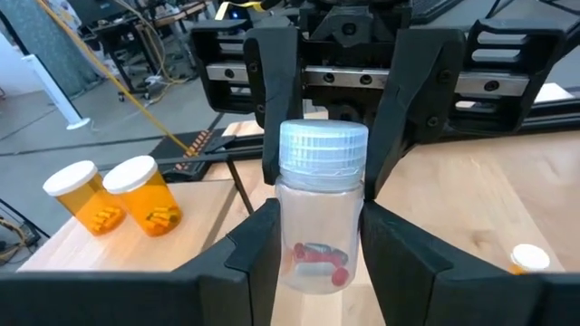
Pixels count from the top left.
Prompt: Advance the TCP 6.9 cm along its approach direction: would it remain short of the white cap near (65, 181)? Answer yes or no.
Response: Yes.

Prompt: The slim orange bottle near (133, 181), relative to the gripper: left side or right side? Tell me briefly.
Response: Left, no doubt.

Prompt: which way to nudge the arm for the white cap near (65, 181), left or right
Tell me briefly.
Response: Confirmed: left.

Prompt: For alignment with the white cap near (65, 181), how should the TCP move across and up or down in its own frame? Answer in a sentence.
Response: Move the gripper 22.0 cm to the left and 5.0 cm down.

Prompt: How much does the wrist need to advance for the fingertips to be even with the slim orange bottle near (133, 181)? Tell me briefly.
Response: Roughly 12.5 cm.

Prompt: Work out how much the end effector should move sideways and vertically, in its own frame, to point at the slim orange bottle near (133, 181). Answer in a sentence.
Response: It's 14.2 cm to the left and 3.9 cm down in the gripper's frame.

